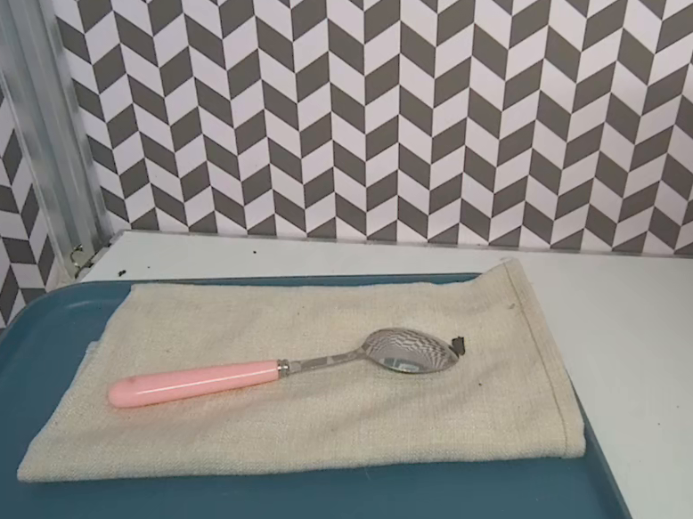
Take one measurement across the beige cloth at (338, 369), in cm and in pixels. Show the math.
Actual span ~ 26.4 cm
Edge pixels: (72, 384), (560, 357)
Apparent span = sqrt((560 - 72)**2 + (384 - 357)**2) = 489 px
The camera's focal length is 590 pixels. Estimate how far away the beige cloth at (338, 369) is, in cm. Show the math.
Depth = focal length * actual span / apparent span = 590 * 26.4 / 489 = 31.9 cm
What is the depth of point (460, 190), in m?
0.49
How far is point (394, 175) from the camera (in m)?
0.49
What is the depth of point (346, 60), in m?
0.45
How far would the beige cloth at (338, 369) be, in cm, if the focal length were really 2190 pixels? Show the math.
Depth = focal length * actual span / apparent span = 2190 * 26.4 / 489 = 118.2 cm
